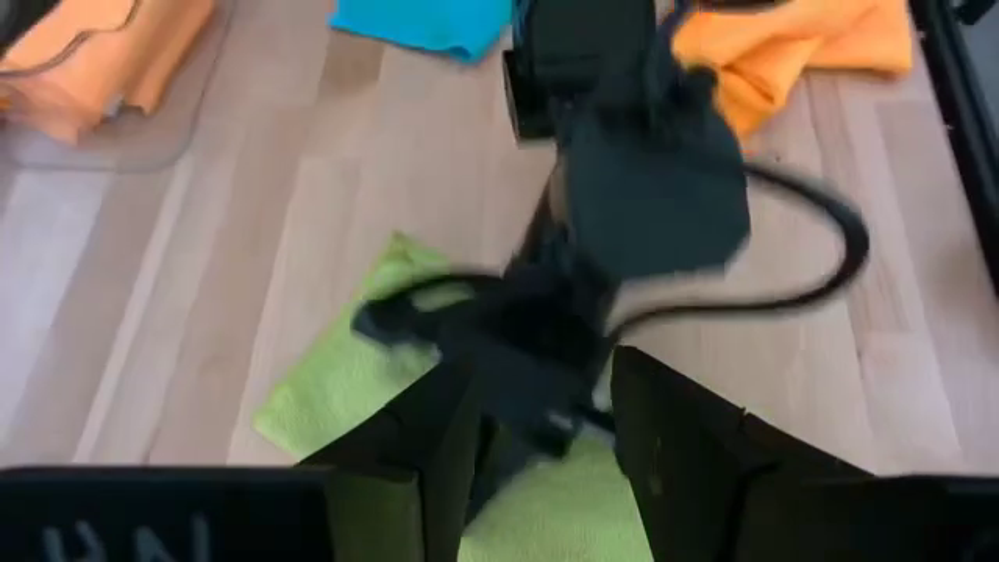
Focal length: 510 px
In normalised coordinates running from -1 at the left edge to +1 at the right edge, is the orange microfiber towel located at column 809, row 33's horizontal coordinate positive or negative?
Positive
Sliding the orange microfiber towel located at column 809, row 33 straight sideways out of the frame, which way is the shorter trip, left or right?
Right
